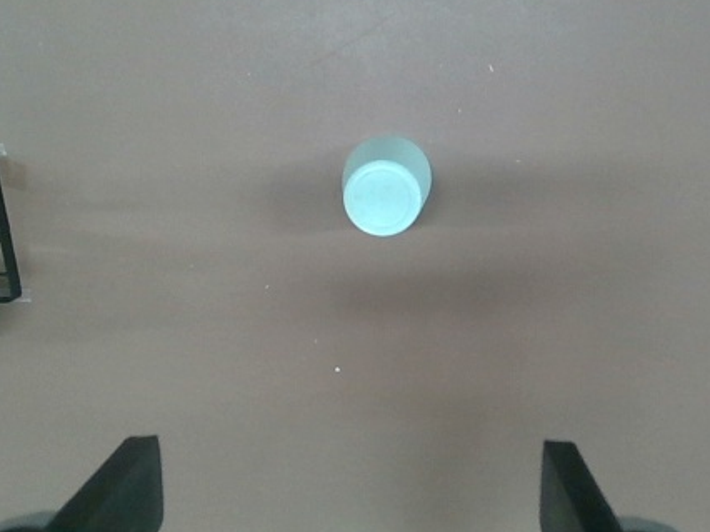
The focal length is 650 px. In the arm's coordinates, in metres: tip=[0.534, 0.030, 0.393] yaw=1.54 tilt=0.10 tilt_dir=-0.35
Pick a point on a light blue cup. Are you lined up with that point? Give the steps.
Light blue cup: pixel (387, 177)
Going straight down, the gripper lands at: (394, 213)
Gap right in the picture ≈ -0.005 m
Gap up in the picture ≈ 0.028 m
Picture right, in the arm's axes = (cos(yaw), sin(yaw)) = (cos(1.54), sin(1.54)) = (0.031, 1.000)
Picture up, in the arm's axes = (-sin(yaw), cos(yaw)) = (-1.000, 0.031)
Move = gap right × picture right + gap up × picture up = -0.005 × (0.031, 1.000) + 0.028 × (-1.000, 0.031) = (-0.028, -0.004) m
Goal = tip + move = (0.534, 0.030) + (-0.028, -0.004) = (0.506, 0.026) m
Distance to move = √((-0.028)² + (-0.004)²) = 0.028 m
Lined up (within 0.02 m)? 0.028 ≥ 0.02, so no
